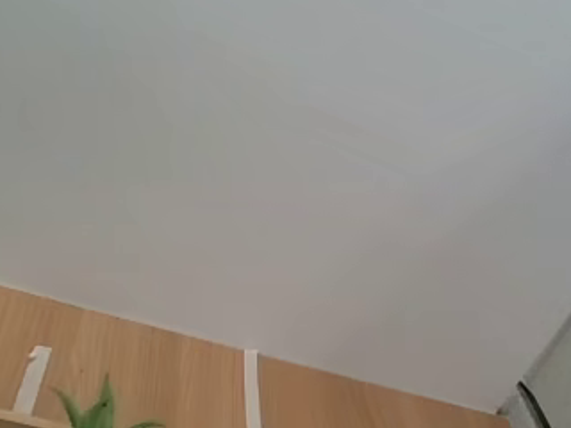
The real-world distance between point (247, 0) and point (320, 400) is approximately 32 cm.
Between point (8, 284) and point (475, 4), the distance is 41 cm.
The distance between the camera and point (247, 0) comes out to 47 cm.
Along the camera's viewing axis, point (95, 318) is 56 cm out.
